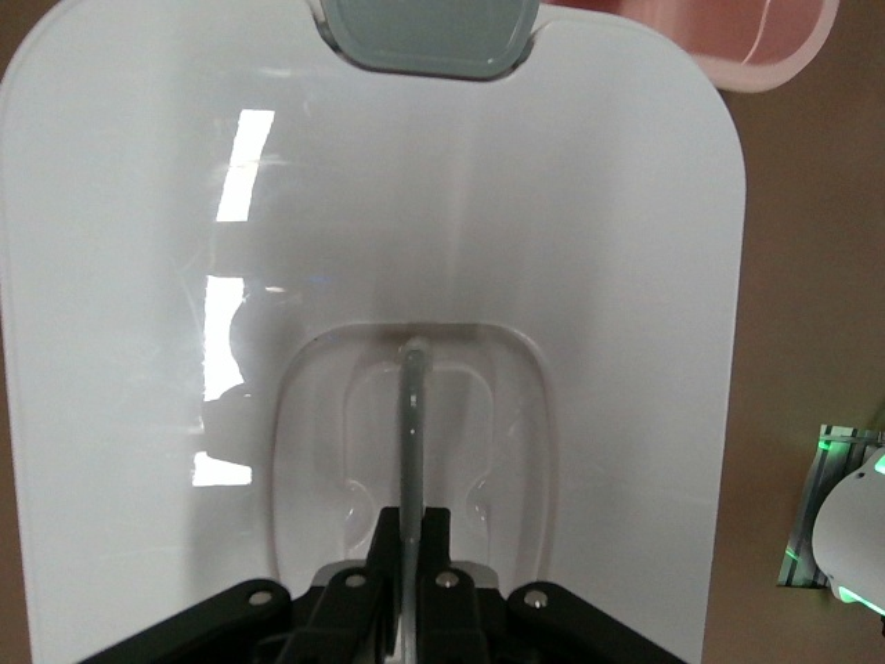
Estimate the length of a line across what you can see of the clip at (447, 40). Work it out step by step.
True size ~ 6.3 cm
Edges: (325, 40), (530, 40)
Size in pixels = 530 - 325 = 205 px
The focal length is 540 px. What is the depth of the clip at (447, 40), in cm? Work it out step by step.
Depth = focal length * true size / size in pixels = 540 * 6.3 / 205 = 16.6 cm
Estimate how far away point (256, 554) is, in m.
0.182
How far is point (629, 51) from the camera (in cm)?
17.1
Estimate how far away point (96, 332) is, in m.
0.161
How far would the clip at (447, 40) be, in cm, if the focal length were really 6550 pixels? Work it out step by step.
Depth = focal length * true size / size in pixels = 6550 * 6.3 / 205 = 201.3 cm
